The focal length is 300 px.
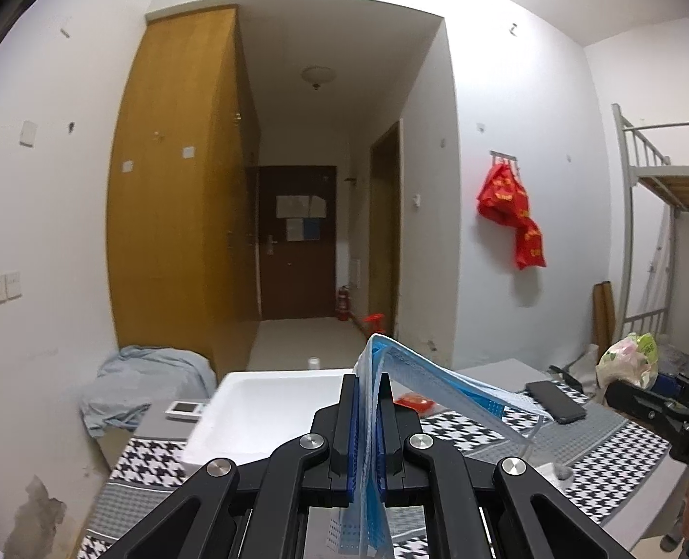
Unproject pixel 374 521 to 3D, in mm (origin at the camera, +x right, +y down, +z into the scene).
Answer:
(9, 86, 81)

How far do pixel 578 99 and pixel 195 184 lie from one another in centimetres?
273.1

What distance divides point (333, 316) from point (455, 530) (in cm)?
410.8

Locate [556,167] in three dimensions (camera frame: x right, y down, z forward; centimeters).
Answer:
(137.4, -78.1, 153.0)

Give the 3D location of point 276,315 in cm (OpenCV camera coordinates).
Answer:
(-91.7, 47.9, 397.9)

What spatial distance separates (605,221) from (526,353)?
131.9 cm

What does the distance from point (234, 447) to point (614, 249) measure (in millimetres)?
2762

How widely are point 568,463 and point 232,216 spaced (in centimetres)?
225.3

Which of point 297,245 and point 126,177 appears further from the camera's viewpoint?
point 297,245

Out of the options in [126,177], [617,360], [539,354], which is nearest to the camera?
[617,360]

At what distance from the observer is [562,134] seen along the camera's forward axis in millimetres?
1515

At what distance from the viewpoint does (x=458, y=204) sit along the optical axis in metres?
1.46

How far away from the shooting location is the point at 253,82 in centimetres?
226.2

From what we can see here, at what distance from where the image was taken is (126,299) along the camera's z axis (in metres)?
1.26

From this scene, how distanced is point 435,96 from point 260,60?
1441 mm

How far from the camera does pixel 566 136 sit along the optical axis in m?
1.53

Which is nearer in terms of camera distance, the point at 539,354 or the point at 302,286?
the point at 539,354

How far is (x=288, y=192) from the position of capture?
381.1 centimetres

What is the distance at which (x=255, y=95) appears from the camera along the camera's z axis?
2.56 metres

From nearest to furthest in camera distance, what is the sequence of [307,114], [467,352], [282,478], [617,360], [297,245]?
[282,478], [617,360], [467,352], [307,114], [297,245]

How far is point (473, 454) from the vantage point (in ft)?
1.23

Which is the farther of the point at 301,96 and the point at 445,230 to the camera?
the point at 301,96

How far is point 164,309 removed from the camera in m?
1.31
